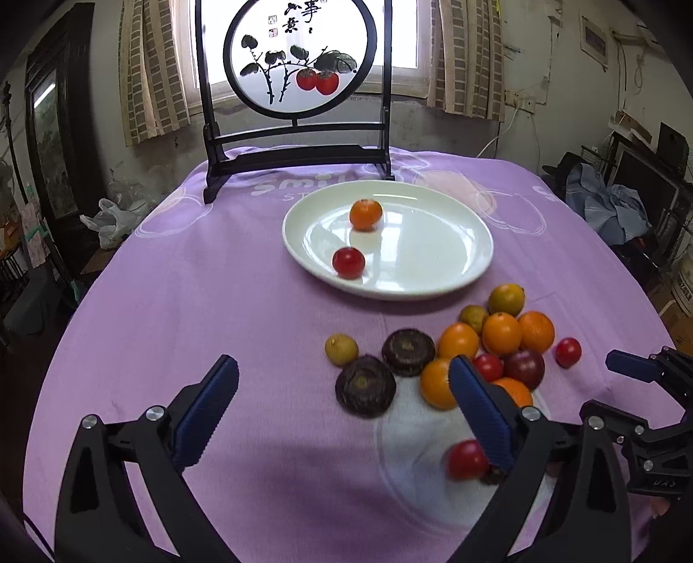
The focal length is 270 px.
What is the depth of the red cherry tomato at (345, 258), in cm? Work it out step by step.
Real size ≈ 3.3 cm
Edges: (337, 250), (361, 274)
Apparent size = sqrt((361 - 337)^2 + (274 - 250)^2) = 34 px
Distance from the camera = focal length * real size / apparent size = 270 * 3.3 / 34 = 26.2 cm
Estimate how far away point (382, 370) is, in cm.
18.4
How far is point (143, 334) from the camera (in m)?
0.221
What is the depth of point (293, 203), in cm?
39.7
